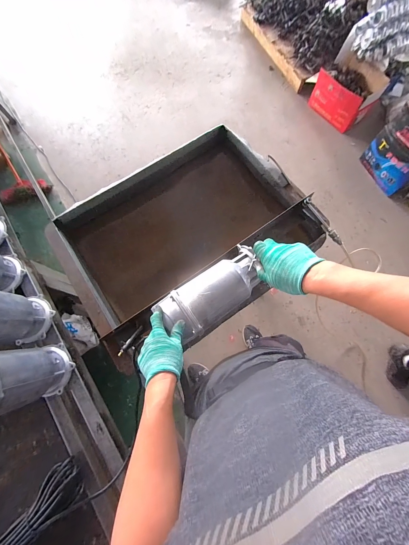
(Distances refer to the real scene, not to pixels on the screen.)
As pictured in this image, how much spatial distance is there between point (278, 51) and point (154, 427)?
290.3 centimetres

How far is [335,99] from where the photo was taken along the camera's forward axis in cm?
172.7

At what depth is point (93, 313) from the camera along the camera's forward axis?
25.90 inches

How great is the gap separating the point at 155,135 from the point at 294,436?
215.0cm

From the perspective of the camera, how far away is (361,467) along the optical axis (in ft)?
0.55

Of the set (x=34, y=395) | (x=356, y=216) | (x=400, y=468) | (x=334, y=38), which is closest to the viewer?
(x=400, y=468)

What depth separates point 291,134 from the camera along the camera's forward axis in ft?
6.16

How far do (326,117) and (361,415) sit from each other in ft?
7.70

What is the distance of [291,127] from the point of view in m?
1.86

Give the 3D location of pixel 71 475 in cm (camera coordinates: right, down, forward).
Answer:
(-31.2, 47.6, 53.0)

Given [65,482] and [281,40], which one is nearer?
[65,482]

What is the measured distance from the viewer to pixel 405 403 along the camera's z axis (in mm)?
1278

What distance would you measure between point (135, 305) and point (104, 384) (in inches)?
26.83

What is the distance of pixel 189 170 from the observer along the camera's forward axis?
92.5 centimetres

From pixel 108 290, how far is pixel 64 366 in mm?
319

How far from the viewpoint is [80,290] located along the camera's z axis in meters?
0.67

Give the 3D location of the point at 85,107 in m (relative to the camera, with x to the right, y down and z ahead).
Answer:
(-1.055, -1.470, 2.010)

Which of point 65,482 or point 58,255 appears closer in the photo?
point 65,482

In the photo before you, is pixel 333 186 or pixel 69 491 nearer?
pixel 69 491

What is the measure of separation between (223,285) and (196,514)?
394 mm

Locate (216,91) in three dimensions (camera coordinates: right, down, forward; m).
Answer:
(0.104, -1.607, 2.004)

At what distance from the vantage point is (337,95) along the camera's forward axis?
170.7 centimetres

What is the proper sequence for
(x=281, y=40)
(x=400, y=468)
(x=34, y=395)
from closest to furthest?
(x=400, y=468) → (x=34, y=395) → (x=281, y=40)
